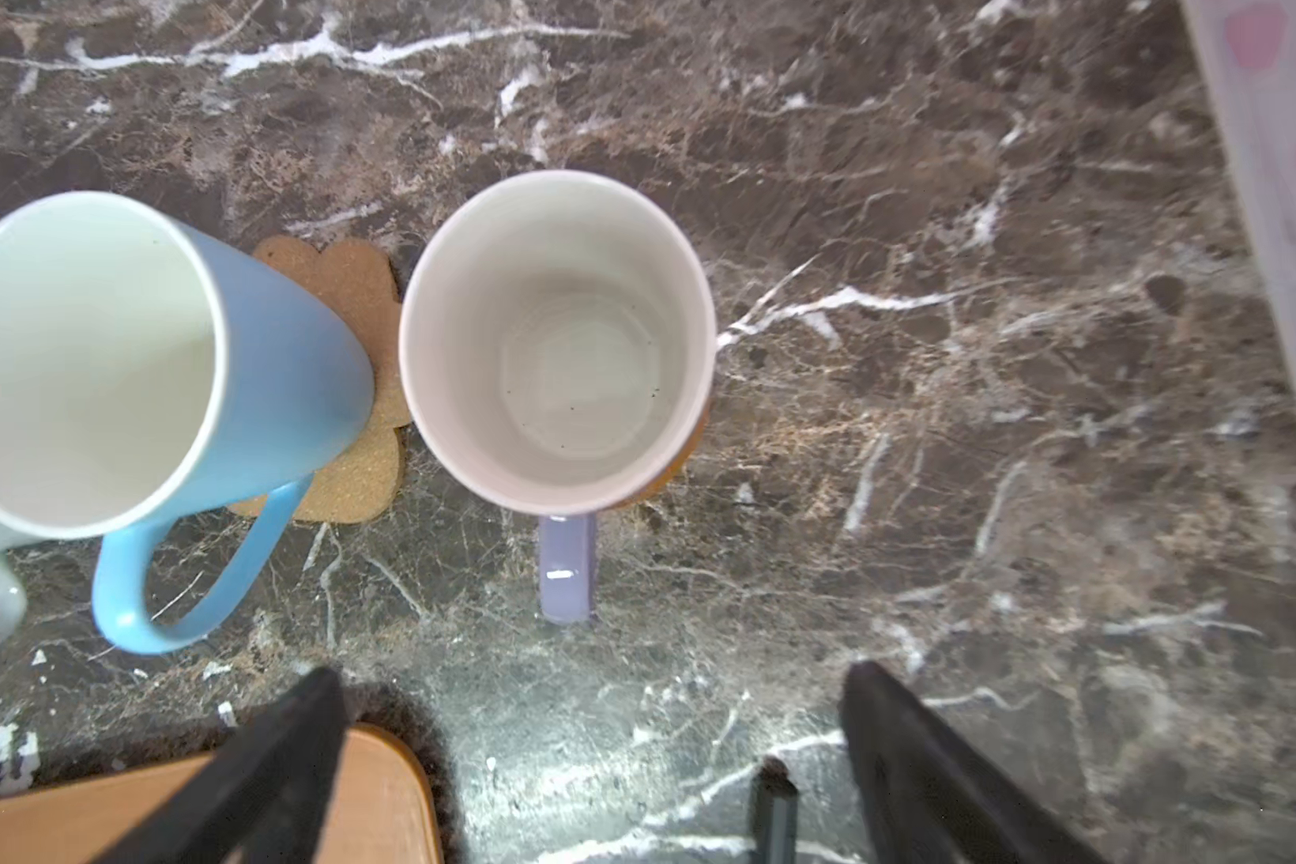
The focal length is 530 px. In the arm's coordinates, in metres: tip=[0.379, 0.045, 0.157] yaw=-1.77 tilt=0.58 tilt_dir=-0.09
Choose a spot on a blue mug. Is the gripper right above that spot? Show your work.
Blue mug: at (145, 382)
Where the gripper would land: (609, 553)
Gap right in the picture ≈ -0.161 m
Gap up in the picture ≈ 0.064 m
Picture right, in the arm's axes = (cos(yaw), sin(yaw)) = (cos(-1.77), sin(-1.77)) = (-0.198, -0.980)
Picture up, in the arm's axes = (-sin(yaw), cos(yaw)) = (0.980, -0.198)
Move = gap right * picture right + gap up * picture up = -0.161 * (-0.198, -0.980) + 0.064 * (0.980, -0.198) = (0.095, 0.145) m
Goal = tip + move = (0.379, 0.045) + (0.095, 0.145) = (0.474, 0.190) m
Distance to move = sqrt(0.095^2 + 0.145^2) = 0.173 m
Lined up (within 0.02 m)? 0.173 >= 0.02, so no
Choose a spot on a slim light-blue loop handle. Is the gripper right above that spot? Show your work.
Slim light-blue loop handle: at (118, 605)
Where the gripper would land: (609, 553)
Gap right in the picture ≈ -0.126 m
Gap up in the picture ≈ 0.003 m
Picture right, in the arm's axes = (cos(yaw), sin(yaw)) = (cos(-1.77), sin(-1.77)) = (-0.198, -0.980)
Picture up, in the arm's axes = (-sin(yaw), cos(yaw)) = (0.980, -0.198)
Move = gap right * picture right + gap up * picture up = -0.126 * (-0.198, -0.980) + 0.003 * (0.980, -0.198) = (0.028, 0.123) m
Goal = tip + move = (0.379, 0.045) + (0.028, 0.123) = (0.407, 0.168) m
Distance to move = sqrt(0.028^2 + 0.123^2) = 0.126 m
Lined up (within 0.02 m)? 0.126 >= 0.02, so no
